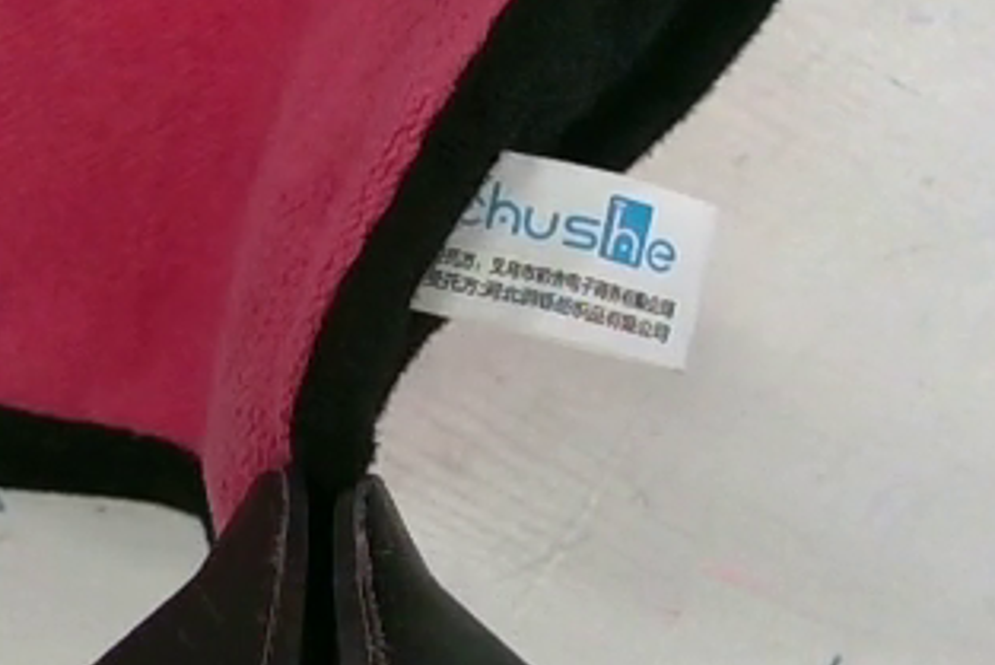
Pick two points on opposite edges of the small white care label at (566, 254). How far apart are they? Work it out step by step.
True size ~ 2.3 cm
Edges: (548, 336), (586, 169)
Apparent size = sqrt((586 - 548)**2 + (336 - 169)**2) = 171 px
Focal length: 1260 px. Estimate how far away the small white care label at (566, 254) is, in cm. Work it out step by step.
Distance = focal length * true size / apparent size = 1260 * 2.3 / 171 = 16.9 cm
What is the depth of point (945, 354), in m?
0.254
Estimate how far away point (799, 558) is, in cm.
26.2
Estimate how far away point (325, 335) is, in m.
0.141
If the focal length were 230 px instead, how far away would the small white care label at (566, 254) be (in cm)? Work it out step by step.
Distance = focal length * true size / apparent size = 230 * 2.3 / 171 = 3.1 cm
